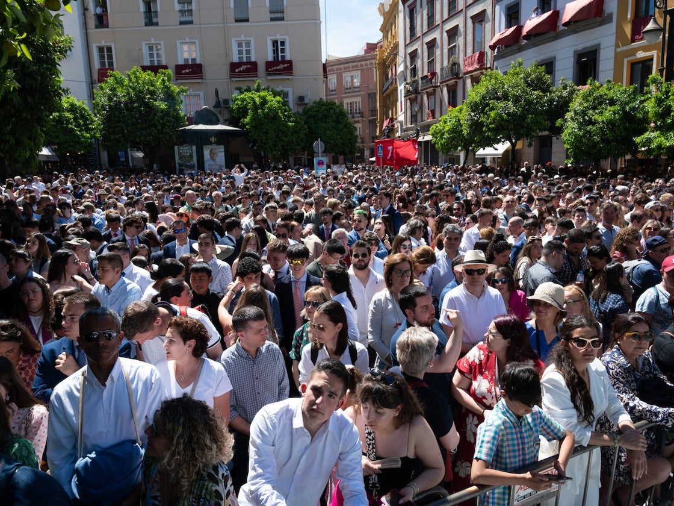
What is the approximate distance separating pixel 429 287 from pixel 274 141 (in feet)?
99.1

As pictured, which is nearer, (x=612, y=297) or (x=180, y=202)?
(x=612, y=297)

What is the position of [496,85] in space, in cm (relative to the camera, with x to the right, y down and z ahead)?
(687, -718, 2282)

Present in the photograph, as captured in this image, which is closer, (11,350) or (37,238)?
(11,350)

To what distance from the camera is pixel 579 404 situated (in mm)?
3282

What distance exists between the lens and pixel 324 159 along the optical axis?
780 inches

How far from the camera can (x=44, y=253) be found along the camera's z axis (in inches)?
254

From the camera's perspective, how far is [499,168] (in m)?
25.2

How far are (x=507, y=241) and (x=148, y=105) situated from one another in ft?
96.8

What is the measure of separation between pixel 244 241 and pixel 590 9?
72.6 feet

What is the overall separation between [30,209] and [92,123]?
25332mm

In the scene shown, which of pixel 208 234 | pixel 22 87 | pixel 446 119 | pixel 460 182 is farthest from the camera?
pixel 446 119

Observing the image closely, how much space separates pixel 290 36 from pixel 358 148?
26325 millimetres

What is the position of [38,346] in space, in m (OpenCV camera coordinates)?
(-2.11, 0.66, 3.73)

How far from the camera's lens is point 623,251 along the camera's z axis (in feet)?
20.7

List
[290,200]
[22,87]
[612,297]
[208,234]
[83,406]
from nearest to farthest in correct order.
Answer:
[83,406]
[612,297]
[208,234]
[22,87]
[290,200]

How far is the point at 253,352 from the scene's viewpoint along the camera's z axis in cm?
373

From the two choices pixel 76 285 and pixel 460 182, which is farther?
pixel 460 182

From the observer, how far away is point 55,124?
2854 cm

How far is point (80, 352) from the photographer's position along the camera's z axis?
355 centimetres

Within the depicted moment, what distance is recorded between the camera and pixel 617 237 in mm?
6382

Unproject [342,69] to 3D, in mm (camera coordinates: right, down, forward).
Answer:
(654, -23397, 67631)

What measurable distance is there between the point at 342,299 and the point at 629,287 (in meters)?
2.97
